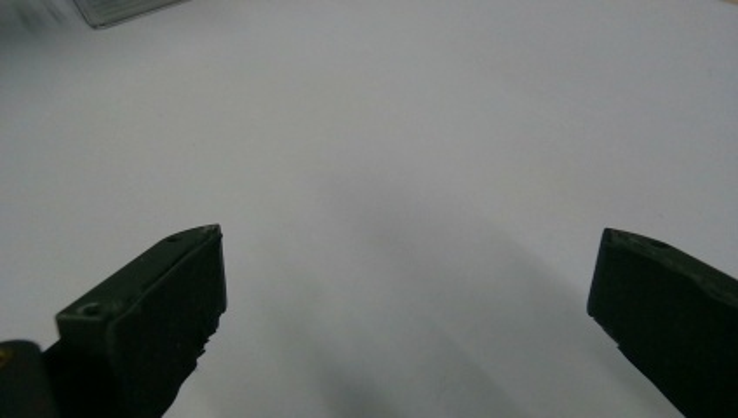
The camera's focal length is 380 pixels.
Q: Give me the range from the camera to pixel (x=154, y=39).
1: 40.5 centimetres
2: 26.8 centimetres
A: 2
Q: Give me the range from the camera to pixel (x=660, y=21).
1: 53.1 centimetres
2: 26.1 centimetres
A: 2
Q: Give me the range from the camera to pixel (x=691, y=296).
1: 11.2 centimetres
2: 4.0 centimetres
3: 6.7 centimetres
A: 3
